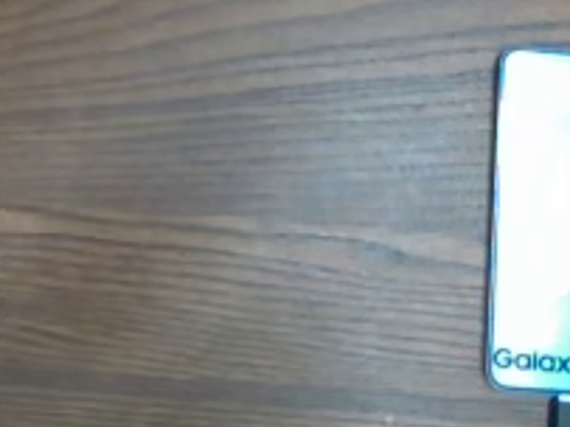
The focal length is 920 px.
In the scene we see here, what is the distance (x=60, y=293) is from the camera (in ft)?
1.380

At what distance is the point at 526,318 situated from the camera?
1.392ft

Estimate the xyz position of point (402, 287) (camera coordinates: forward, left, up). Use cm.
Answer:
(42.9, -5.4, -3.3)

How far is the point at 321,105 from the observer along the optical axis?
0.431 m

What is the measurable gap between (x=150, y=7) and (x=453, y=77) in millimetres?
149

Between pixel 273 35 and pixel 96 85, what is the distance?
0.286ft

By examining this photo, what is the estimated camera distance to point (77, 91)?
42.6 centimetres

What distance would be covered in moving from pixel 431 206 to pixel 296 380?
101mm

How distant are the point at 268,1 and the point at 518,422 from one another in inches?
8.94

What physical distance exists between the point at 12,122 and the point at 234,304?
133mm

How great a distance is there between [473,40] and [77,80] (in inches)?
7.50

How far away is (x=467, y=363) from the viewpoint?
0.429 metres

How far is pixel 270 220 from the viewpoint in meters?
0.427

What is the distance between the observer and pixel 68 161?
42.3 cm

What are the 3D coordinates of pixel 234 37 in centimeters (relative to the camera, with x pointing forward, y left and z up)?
(43.1, 2.4, 8.4)

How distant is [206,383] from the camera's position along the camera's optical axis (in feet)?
1.385

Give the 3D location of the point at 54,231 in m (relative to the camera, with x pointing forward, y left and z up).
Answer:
(0.422, 0.106, -0.008)

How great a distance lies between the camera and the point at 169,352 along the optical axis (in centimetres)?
42.2
